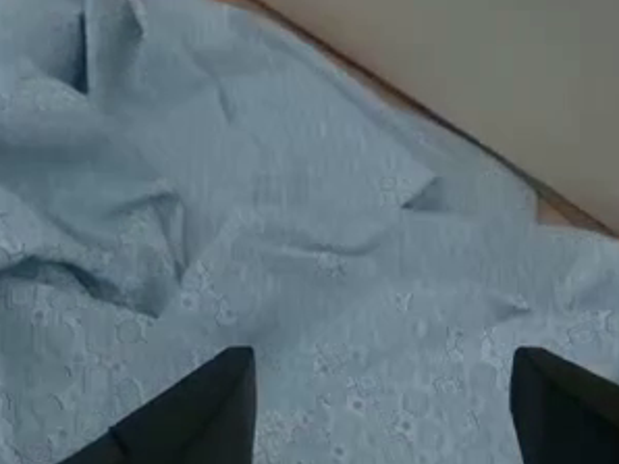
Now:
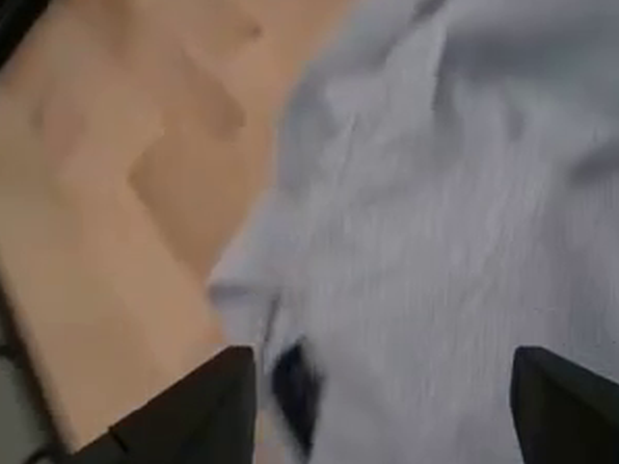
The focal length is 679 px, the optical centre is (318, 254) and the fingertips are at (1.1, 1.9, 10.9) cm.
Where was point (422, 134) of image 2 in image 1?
out of view
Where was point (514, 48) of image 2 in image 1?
[0, 148]
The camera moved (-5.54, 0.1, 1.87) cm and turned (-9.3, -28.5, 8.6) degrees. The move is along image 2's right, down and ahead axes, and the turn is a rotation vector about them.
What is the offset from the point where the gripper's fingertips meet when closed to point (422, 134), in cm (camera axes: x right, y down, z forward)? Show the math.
In image 1: out of view, so can't triangulate
Estimated depth ≈ 20.0 cm
Right of the camera = (x − centre x) × depth / focal length = (422 − 318) × 20.0 / 679 = 3.1 cm
Down from the camera = (y − centre y) × depth / focal length = (134 − 254) × 20.0 / 679 = -3.5 cm
Offset = (right, down, depth) − fingertips = (3.1, -3.5, 20.0) − (1.1, 1.9, 10.9) = (2.0, -5.4, 9.1) cm
Between the fingers? no
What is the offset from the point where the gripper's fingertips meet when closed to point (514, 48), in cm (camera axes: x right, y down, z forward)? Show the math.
In image 1: (0, 148)
Lens distortion: small
Without the rotation = (0, 148) rotated by (9.3, 28.5, -8.6) degrees = (335, 68)
Shift in x = 335 − 514 = -179 px
Pixels from centre = 335 − 318 = 17 px
Depth = (focal length × move right − pixels from centre × move ahead) / shift = (679 × (-5.54) − 17 × 1.87) / (-179) = (-3761.66 − 31.79) / (-179) = -3793.45 / (-179) = 21.2 cm
Right of the camera = (x − centre x) × depth / focal length = (514 − 318) × 21.2 / 679 = 6.1 cm
Down from the camera = (y − centre y) × depth / focal length = (48 − 254) × 21.2 / 679 = -6.4 cm
Offset = (right, down, depth) − fingertips = (6.1, -6.4, 21.2) − (1.1, 1.9, 10.9) = (5.0, -8.3, 10.3) cm
Between the fingers? no
